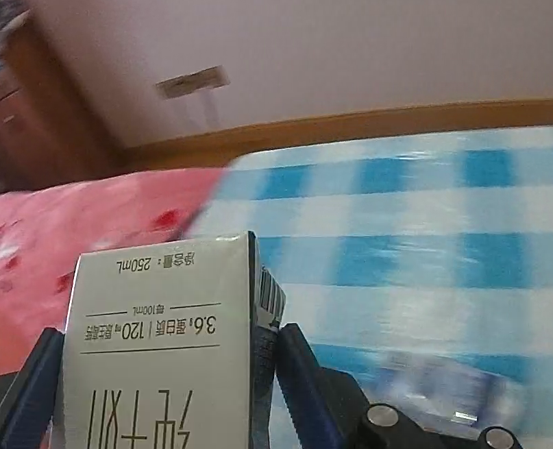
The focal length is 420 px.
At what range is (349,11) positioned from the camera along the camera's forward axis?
126.8 centimetres

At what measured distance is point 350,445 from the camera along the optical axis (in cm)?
7.4

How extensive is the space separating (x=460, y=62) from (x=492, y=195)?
1.118 meters

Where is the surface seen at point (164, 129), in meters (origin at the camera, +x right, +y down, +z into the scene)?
(-0.537, -0.468, 1.972)

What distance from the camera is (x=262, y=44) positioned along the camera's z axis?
147.0cm

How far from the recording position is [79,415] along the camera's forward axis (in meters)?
0.088

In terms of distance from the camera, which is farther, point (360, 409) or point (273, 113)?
point (273, 113)

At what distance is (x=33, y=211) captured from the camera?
94.4cm

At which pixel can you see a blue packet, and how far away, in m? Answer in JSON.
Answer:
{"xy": [447, 389], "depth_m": 0.227}

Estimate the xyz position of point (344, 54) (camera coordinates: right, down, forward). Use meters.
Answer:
(0.261, -0.587, 1.394)

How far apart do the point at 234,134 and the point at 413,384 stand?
1705mm

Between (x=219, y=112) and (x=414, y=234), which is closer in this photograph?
(x=414, y=234)

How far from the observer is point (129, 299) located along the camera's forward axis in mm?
105

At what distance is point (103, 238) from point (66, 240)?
0.381 ft

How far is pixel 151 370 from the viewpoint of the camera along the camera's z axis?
0.094 meters

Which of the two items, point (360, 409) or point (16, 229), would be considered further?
point (16, 229)

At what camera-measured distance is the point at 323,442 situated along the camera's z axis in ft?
0.257

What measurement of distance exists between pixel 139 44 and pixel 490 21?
1.383 meters
